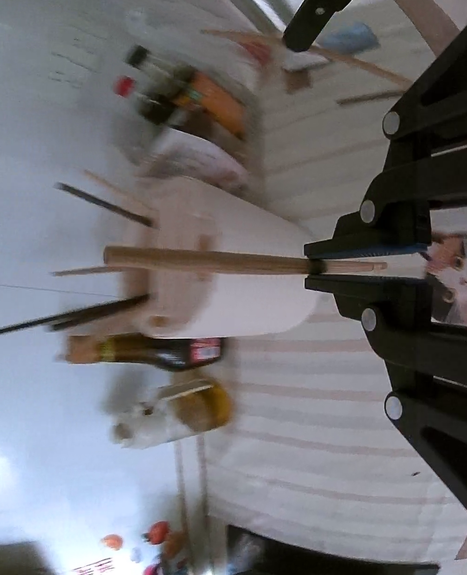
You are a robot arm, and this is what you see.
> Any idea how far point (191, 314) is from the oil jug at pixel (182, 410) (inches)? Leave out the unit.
8.0
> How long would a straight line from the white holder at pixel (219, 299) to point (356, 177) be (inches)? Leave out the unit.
10.3
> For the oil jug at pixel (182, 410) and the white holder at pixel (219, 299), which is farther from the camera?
oil jug
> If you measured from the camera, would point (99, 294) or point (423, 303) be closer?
point (423, 303)
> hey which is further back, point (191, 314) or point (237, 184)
point (237, 184)
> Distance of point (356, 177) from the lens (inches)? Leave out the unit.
13.0
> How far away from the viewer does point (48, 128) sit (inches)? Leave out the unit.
10.7
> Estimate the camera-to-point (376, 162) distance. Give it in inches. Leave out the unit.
12.3
